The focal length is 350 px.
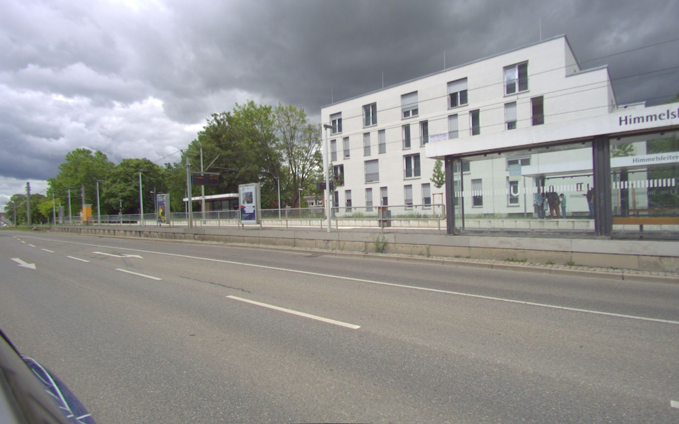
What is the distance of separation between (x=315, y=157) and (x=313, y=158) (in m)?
0.46

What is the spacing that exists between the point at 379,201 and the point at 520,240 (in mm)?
29208

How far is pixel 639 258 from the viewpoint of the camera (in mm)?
7432

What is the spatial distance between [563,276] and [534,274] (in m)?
0.59

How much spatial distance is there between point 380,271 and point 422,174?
2639 centimetres

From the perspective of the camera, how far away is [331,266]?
10.5 meters

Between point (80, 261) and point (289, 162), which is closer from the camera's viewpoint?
point (80, 261)

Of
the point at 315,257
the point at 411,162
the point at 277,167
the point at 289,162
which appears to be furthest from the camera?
the point at 277,167

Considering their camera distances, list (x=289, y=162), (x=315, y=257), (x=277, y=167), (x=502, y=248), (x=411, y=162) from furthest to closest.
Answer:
(x=277, y=167)
(x=289, y=162)
(x=411, y=162)
(x=315, y=257)
(x=502, y=248)

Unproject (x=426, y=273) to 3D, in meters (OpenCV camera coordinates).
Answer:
(2.40, 1.58, 9.18)

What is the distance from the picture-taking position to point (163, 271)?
1080 centimetres

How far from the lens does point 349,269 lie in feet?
33.8

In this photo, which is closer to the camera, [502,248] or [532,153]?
[502,248]

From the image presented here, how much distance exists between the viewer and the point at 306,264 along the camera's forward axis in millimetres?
11399

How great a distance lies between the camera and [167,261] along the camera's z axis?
534 inches

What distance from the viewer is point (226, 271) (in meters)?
10.5

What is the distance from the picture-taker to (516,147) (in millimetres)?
8840

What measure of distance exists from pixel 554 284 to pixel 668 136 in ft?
15.5

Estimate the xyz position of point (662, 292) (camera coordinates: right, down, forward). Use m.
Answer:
(5.97, 1.44, 6.42)

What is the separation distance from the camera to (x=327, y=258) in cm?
1261

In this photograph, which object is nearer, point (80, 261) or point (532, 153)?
point (532, 153)

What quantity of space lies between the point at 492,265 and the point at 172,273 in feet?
29.3

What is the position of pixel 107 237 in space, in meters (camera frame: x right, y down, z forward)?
(-19.00, 2.20, 29.57)
